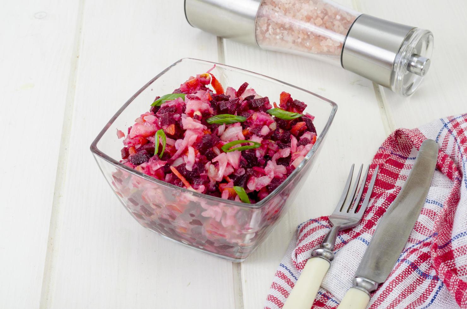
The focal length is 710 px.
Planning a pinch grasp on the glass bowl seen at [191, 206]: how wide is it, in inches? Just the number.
4.9
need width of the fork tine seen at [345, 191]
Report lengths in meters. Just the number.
0.004
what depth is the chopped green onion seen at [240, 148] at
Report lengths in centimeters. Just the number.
40.9
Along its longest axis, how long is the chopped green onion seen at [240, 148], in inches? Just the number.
0.9
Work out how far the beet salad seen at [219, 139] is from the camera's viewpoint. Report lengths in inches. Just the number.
16.7
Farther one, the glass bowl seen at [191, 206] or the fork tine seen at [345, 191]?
fork tine
